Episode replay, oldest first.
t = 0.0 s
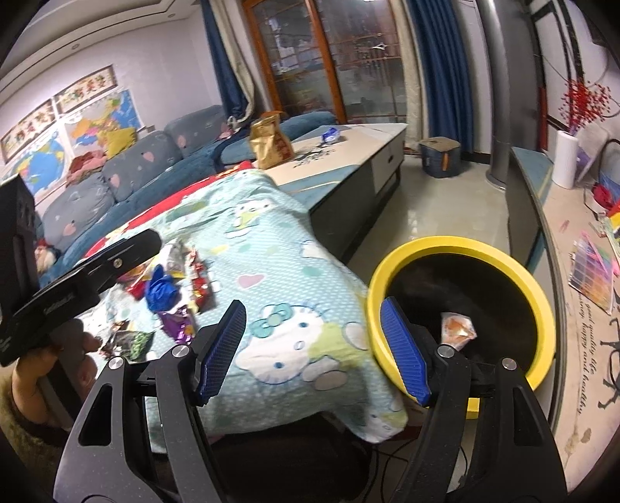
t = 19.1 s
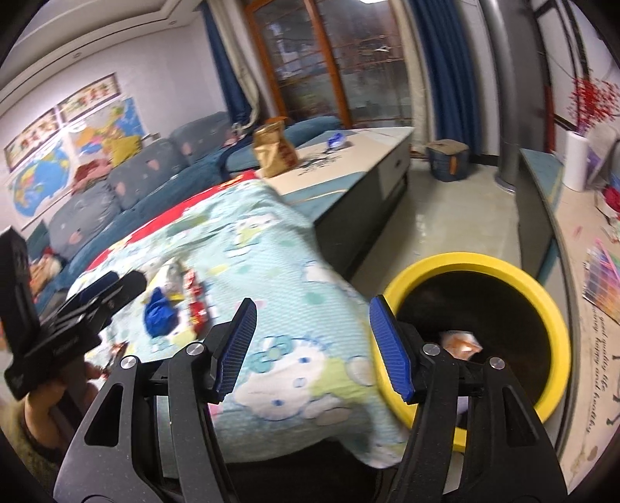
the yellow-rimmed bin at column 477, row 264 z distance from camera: 28.3 centimetres
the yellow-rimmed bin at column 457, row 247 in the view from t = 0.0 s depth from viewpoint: 32.0 centimetres
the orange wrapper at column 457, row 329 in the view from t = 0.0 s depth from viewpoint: 34.5 centimetres
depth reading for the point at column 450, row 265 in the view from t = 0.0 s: 33.4 centimetres
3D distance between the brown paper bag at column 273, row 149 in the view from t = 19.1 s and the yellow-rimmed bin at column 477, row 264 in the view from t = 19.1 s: 98.7 centimetres
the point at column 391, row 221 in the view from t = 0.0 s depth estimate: 126.6 centimetres
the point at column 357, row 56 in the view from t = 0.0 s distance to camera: 176.8 centimetres
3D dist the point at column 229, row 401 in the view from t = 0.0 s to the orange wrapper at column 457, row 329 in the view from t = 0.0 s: 37.3 centimetres
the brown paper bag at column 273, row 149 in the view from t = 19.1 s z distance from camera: 104.4 centimetres
